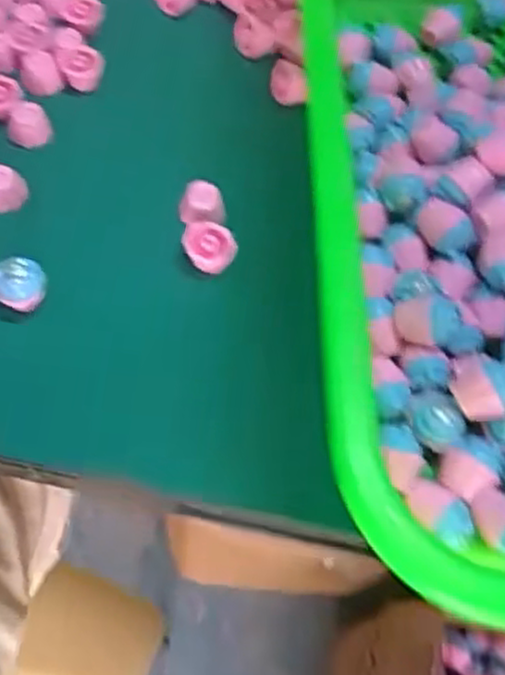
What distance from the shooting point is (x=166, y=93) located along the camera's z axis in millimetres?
364

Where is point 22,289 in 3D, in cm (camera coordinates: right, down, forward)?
(-9.1, -1.9, 28.8)

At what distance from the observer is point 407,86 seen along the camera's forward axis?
0.37 meters

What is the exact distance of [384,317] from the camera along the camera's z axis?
306 mm

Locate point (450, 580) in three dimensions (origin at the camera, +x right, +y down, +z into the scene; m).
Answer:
(0.056, 0.068, 0.224)

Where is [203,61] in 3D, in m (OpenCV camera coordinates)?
(-0.026, -0.146, 0.375)

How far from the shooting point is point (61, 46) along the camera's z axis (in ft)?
1.17

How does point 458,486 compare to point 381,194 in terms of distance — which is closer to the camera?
point 458,486

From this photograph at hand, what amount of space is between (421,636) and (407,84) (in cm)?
52.1

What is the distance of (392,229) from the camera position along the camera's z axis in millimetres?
322

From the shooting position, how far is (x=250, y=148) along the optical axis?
36.1 centimetres

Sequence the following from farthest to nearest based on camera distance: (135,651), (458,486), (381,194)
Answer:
(135,651) → (381,194) → (458,486)

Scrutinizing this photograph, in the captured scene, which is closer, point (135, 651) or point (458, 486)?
point (458, 486)

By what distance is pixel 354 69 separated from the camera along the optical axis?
37.3 cm

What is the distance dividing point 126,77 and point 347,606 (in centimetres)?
72.3

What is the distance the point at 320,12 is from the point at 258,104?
0.09 meters

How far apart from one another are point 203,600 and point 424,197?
0.73m

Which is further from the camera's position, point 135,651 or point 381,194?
point 135,651

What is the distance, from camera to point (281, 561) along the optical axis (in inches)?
29.43

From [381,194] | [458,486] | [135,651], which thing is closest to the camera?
[458,486]

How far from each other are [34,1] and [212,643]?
0.78 metres

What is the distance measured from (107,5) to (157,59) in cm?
4.8

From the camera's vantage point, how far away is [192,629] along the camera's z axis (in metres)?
0.93
